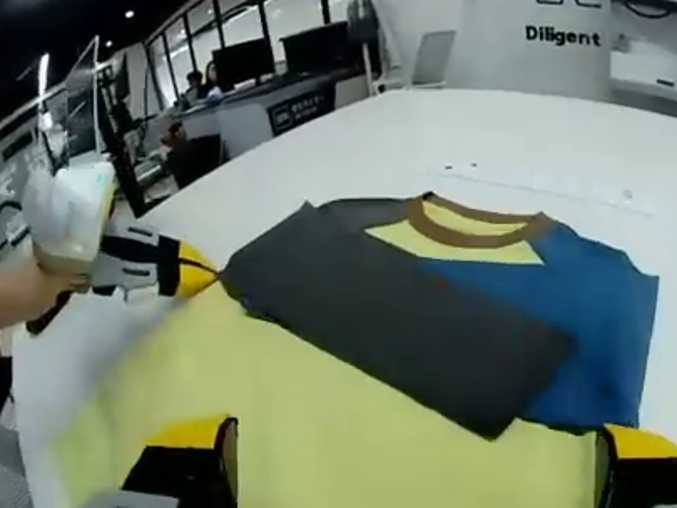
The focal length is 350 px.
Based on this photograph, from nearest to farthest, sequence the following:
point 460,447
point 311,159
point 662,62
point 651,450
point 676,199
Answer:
point 651,450 < point 460,447 < point 676,199 < point 311,159 < point 662,62

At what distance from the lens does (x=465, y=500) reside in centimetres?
12.5

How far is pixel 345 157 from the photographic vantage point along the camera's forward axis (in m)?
0.551

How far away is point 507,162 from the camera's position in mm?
417

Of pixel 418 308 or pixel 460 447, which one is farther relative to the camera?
pixel 418 308

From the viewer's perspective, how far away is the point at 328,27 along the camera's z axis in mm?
2783

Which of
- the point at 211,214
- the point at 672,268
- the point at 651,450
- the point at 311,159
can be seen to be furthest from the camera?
the point at 311,159

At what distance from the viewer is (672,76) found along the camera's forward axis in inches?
42.41

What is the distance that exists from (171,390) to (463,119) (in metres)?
0.656

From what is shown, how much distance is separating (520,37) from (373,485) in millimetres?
2636

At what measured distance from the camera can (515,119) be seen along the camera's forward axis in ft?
1.903

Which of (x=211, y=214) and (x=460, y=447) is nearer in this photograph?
(x=460, y=447)

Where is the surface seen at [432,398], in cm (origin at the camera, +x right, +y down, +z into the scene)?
(4.9, 7.9, 17.5)

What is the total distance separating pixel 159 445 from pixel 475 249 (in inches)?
10.24

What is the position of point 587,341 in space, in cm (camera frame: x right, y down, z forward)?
(14.7, 5.3, 16.8)

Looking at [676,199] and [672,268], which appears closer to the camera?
[672,268]

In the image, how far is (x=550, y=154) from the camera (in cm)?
41.9

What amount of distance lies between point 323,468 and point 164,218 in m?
0.505

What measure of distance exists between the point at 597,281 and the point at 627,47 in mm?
2050

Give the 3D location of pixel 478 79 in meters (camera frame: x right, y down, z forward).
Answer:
(0.963, -1.292, 2.192)

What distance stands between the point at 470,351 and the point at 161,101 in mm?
6628

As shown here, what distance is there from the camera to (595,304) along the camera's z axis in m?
0.187

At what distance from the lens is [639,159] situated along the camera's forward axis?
36.2 cm
